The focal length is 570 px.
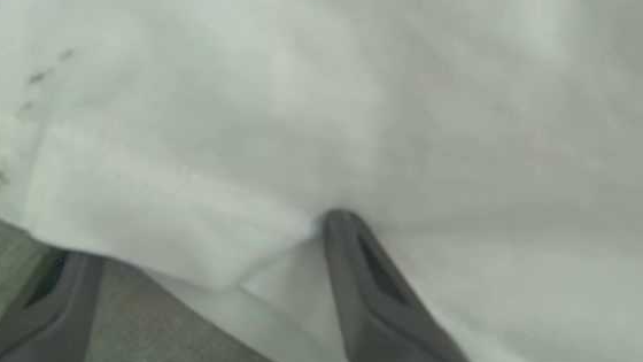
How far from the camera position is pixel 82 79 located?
3.11 inches

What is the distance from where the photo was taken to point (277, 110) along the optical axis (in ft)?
0.288

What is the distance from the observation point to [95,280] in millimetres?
83

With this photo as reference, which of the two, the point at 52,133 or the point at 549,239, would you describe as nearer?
the point at 52,133

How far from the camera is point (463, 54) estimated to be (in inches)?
3.54

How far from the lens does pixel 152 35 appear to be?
0.080m

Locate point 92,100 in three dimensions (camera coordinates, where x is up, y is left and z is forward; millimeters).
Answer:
(12, 34, 80)

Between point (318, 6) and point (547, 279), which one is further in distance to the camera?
point (547, 279)

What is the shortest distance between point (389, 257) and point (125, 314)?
44 mm

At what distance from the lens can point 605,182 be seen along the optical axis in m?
0.101

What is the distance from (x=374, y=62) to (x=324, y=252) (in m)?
0.033

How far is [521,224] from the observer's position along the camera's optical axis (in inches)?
4.00

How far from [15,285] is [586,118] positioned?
0.311ft

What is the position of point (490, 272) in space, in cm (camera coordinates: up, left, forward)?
(-1.6, -2.8, 10.4)

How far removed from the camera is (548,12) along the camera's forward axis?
0.308 ft

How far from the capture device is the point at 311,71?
8.7cm

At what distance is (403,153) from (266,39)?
0.028 meters

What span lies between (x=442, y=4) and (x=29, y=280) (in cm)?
7.5

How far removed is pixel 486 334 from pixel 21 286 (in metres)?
0.080

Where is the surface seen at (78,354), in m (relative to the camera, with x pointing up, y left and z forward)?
(-0.026, 0.036, 0.078)
